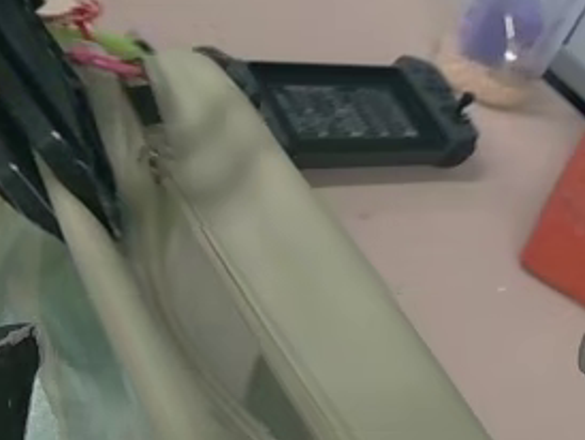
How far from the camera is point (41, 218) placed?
0.749ft

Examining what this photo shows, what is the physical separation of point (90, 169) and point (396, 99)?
1.363 ft

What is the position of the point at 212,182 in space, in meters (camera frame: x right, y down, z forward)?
(-0.022, -0.010, 0.231)

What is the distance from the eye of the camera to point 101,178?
0.22 meters

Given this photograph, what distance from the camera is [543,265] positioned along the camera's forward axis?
0.52m

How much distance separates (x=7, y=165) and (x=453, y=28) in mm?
529

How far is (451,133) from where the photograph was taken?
589 mm

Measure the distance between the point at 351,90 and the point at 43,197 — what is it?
38.5 cm

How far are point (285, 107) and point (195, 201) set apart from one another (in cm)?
31.8

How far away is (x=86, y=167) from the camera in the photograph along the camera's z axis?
21.6 cm

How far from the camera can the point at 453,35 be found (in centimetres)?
69.2

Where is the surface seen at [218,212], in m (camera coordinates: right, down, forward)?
(-0.020, -0.002, 0.225)

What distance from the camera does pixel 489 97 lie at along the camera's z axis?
0.69 metres

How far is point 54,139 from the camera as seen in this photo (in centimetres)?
21.6

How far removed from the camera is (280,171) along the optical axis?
0.24 meters

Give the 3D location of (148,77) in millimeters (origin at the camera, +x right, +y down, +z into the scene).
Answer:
(-42, -41, 246)

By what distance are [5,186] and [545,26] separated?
1.789 ft
